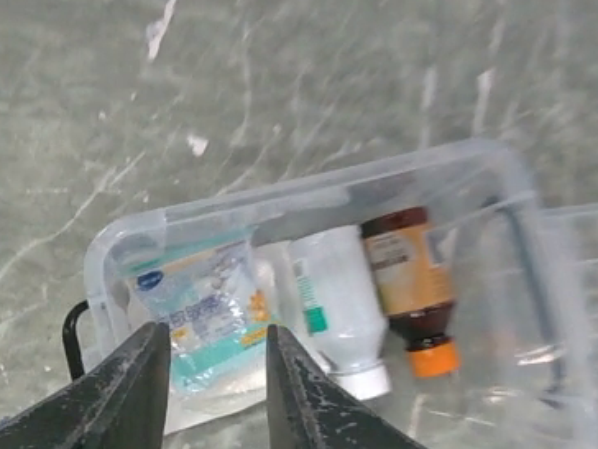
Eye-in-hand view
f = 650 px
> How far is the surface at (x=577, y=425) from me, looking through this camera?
30.8 centimetres
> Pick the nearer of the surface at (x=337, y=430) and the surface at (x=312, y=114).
The surface at (x=337, y=430)
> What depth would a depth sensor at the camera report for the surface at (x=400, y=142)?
44.4 centimetres
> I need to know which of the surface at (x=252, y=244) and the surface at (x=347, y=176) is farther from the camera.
The surface at (x=252, y=244)
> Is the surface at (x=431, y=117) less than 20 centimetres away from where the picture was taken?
No
